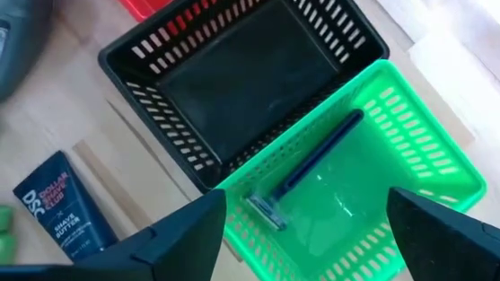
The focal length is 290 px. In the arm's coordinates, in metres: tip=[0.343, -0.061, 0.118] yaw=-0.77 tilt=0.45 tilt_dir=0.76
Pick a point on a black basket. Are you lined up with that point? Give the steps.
Black basket: pixel (226, 66)
Spot straight below the gripper: (295, 194)
Gap right in the picture ≈ -0.057 m
Gap up in the picture ≈ 0.105 m
Picture right, in the arm's axes = (cos(yaw), sin(yaw)) = (cos(-0.77), sin(-0.77)) = (0.718, -0.696)
Picture up, in the arm's axes = (-sin(yaw), cos(yaw)) = (0.696, 0.718)
Move = gap right × picture right + gap up × picture up = -0.057 × (0.718, -0.696) + 0.105 × (0.696, 0.718) = (0.032, 0.115) m
Goal = tip + move = (0.343, -0.061) + (0.032, 0.115) = (0.375, 0.054) m
Length of the move = √(0.032² + 0.115²) = 0.119 m
Lined up (within 0.02 m)? 0.119 ≥ 0.02, so no
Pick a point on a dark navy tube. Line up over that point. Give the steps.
Dark navy tube: pixel (55, 197)
Spot straight below the gripper: (295, 194)
Gap right in the picture ≈ -0.180 m
Gap up in the picture ≈ -0.001 m
Picture right, in the arm's axes = (cos(yaw), sin(yaw)) = (cos(-0.77), sin(-0.77)) = (0.718, -0.696)
Picture up, in the arm's axes = (-sin(yaw), cos(yaw)) = (0.696, 0.718)
Move = gap right × picture right + gap up × picture up = -0.180 × (0.718, -0.696) + (-0.001) × (0.696, 0.718) = (-0.130, 0.125) m
Goal = tip + move = (0.343, -0.061) + (-0.130, 0.125) = (0.213, 0.064) m
Length of the move = √((-0.130)² + 0.125²) = 0.180 m
Lined up to begin with (within 0.02 m)? 0.180 ≥ 0.02, so no
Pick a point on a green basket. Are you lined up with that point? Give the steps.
Green basket: pixel (326, 262)
Spot straight below the gripper: (295, 194)
Gap right in the picture ≈ 0.024 m
Gap up in the picture ≈ -0.055 m
Picture right, in the arm's axes = (cos(yaw), sin(yaw)) = (cos(-0.77), sin(-0.77)) = (0.718, -0.696)
Picture up, in the arm's axes = (-sin(yaw), cos(yaw)) = (0.696, 0.718)
Move = gap right × picture right + gap up × picture up = 0.024 × (0.718, -0.696) + (-0.055) × (0.696, 0.718) = (-0.021, -0.056) m
Goal = tip + move = (0.343, -0.061) + (-0.021, -0.056) = (0.322, -0.117) m
Length of the move = √((-0.021)² + (-0.056)²) = 0.060 m
Lined up (within 0.02 m)? 0.060 ≥ 0.02, so no
